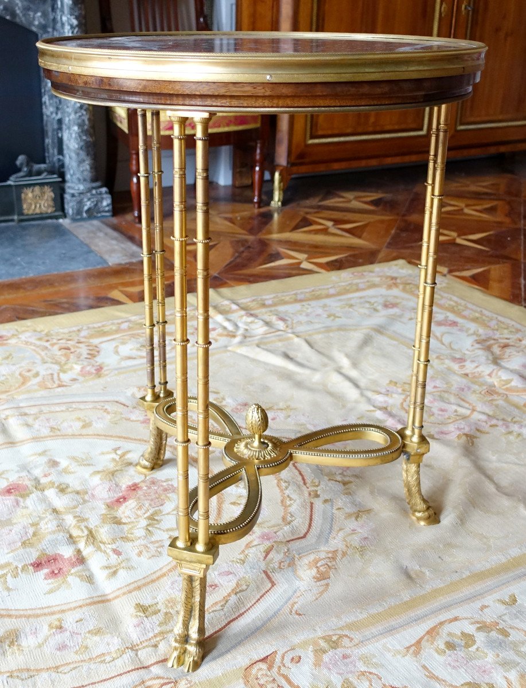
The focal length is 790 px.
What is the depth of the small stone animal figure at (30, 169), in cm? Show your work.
Edges: (13, 174), (51, 174)
Actual size ≈ 14.5 cm
Apparent size = 51 - 13 = 38 px
Distance = focal length · actual size / apparent size = 790 · 14.5 / 38 = 301.4 cm
